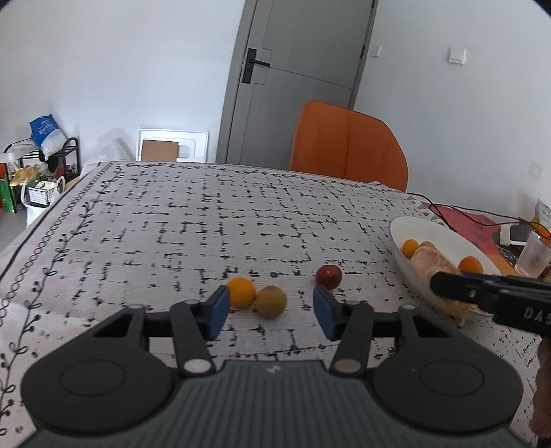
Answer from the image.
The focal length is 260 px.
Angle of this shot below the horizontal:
30 degrees
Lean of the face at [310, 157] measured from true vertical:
22 degrees
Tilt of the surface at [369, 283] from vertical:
90 degrees
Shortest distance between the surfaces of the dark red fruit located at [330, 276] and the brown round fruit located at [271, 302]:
5 centimeters
